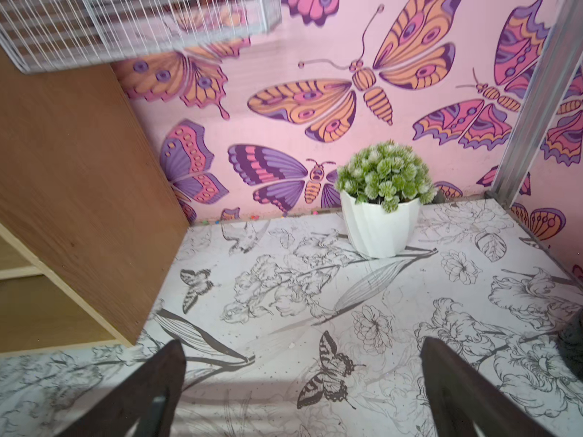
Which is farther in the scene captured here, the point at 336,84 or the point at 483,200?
the point at 483,200

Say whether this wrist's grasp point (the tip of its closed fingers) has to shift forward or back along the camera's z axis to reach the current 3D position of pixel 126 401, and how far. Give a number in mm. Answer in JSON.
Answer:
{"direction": "back", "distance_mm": 26}

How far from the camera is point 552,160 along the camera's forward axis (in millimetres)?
404

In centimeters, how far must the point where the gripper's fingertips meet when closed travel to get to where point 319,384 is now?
24.9

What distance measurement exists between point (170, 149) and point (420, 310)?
0.52 metres

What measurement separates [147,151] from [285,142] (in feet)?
0.81

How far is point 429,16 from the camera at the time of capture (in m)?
0.35

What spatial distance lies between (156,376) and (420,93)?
501 mm

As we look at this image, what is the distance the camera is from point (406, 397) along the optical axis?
0.28 metres

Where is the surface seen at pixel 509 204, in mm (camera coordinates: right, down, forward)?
(467, -27, 499)

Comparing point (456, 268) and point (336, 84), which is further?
point (336, 84)

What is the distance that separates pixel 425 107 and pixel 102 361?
2.121 feet

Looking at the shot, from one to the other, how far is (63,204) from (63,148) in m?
0.06

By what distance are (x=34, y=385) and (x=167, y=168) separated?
367 millimetres

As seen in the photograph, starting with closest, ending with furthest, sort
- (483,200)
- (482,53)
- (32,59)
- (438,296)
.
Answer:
(32,59), (438,296), (482,53), (483,200)

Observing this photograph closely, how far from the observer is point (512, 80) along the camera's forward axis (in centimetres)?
39.7

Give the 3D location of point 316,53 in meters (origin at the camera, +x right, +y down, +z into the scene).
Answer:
(0.042, -0.247, 0.388)

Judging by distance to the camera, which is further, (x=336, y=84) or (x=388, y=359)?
(x=336, y=84)

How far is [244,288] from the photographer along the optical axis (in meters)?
0.42

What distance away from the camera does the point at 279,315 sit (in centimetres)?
37.5

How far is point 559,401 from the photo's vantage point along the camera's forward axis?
24.7cm

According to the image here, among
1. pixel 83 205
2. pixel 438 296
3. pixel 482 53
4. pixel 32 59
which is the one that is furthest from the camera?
pixel 482 53

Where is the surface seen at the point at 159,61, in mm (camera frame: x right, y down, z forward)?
(-211, -234, 401)

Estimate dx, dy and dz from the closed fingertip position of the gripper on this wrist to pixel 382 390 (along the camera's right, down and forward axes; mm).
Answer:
(101, 138, 188)

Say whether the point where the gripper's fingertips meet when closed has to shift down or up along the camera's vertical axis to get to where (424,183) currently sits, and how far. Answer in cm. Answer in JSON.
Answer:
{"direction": "up", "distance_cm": 9.3}

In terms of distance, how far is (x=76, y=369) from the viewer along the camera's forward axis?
37.3 centimetres

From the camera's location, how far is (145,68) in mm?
408
